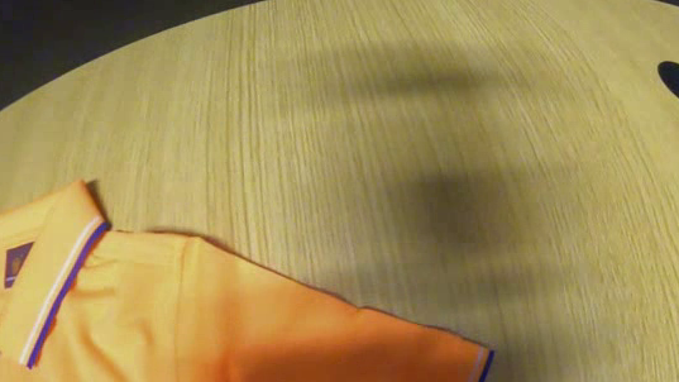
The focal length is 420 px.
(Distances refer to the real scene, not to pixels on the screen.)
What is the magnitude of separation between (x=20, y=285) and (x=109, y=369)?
9.2cm

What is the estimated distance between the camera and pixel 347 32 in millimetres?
248

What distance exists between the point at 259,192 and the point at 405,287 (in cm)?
8.8

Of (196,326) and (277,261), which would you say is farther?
(277,261)

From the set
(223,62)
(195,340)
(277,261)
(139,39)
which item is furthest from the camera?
(139,39)

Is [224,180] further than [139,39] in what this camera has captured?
No

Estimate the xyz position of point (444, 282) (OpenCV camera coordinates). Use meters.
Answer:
(0.046, 0.044, 0.168)

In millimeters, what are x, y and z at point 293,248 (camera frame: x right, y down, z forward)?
(-21, 30, 183)

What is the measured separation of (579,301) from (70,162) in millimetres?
314

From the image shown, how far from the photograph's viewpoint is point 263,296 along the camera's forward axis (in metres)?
0.17

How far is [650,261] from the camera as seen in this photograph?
0.520 feet

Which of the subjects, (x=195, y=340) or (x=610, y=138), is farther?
(x=610, y=138)

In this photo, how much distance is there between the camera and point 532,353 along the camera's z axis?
0.15 metres

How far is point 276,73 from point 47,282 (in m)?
0.19

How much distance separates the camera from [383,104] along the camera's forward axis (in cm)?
21.6

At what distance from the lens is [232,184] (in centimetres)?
20.4

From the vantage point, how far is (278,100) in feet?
0.74

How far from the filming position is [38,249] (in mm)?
190

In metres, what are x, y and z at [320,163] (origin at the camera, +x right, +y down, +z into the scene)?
(-0.009, -0.016, 0.203)

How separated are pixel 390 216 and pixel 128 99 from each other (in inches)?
7.95

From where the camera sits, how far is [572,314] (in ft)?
0.50

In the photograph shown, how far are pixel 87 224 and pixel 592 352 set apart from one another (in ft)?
0.88

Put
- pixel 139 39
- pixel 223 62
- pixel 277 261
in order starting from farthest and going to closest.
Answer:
pixel 139 39 → pixel 223 62 → pixel 277 261
